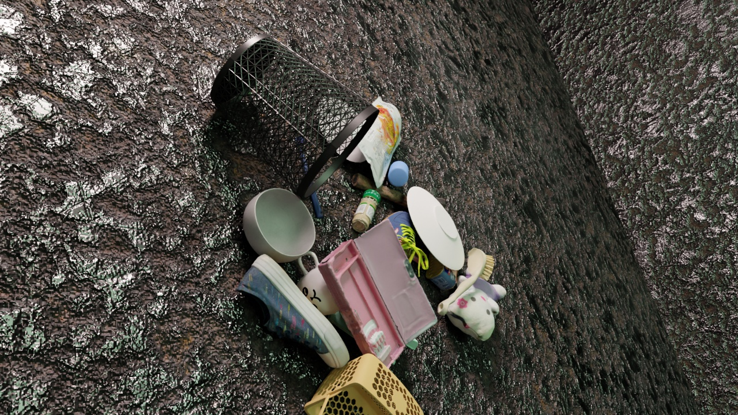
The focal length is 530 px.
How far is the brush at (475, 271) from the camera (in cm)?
121.4
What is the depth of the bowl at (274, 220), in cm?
93.6
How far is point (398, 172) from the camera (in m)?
1.282
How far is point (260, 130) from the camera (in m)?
1.052
